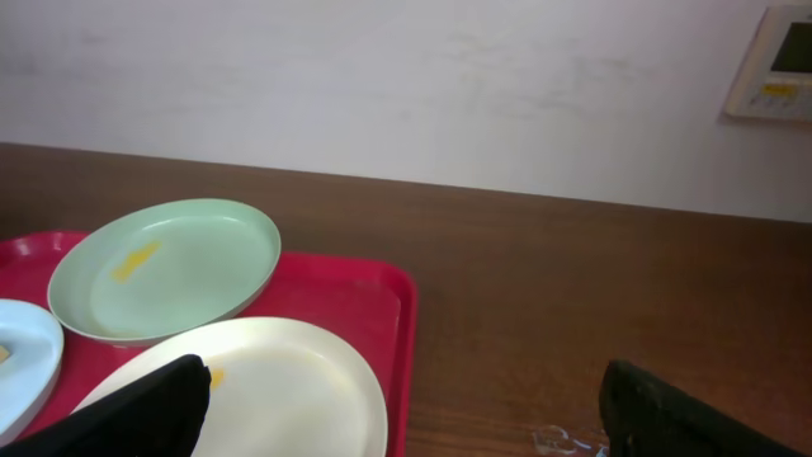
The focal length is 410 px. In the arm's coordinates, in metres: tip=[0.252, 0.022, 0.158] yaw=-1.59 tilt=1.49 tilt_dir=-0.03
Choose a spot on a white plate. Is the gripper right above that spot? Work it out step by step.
White plate: pixel (297, 406)
Spot straight below the gripper: below the picture
Error right in the picture: about -0.063 m
Error up in the picture: about 0.116 m
Picture right, in the arm's axes = (cos(yaw), sin(yaw)) = (cos(-1.59), sin(-1.59)) = (-0.019, -1.000)
Picture up, in the arm's axes = (-sin(yaw), cos(yaw)) = (1.000, -0.019)
Move = error right * picture right + error up * picture up = -0.063 * (-0.019, -1.000) + 0.116 * (1.000, -0.019) = (0.117, 0.061) m
Goal = tip + move = (0.252, 0.022) + (0.117, 0.061) = (0.369, 0.083) m
Distance to move = sqrt(0.117^2 + 0.061^2) = 0.132 m
Lined up (within 0.02 m)? 0.132 >= 0.02, so no
